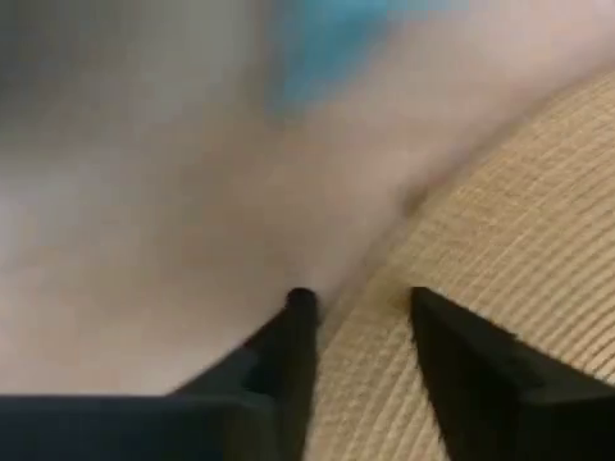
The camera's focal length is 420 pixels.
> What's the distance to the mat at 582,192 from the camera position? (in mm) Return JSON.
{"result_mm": 119}
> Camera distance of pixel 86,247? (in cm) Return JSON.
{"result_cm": 9.8}
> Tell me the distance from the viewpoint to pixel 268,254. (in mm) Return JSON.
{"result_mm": 108}
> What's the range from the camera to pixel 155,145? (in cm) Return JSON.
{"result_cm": 9.6}
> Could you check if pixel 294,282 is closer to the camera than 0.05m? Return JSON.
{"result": false}
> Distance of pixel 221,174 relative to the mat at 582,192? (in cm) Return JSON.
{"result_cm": 10.5}
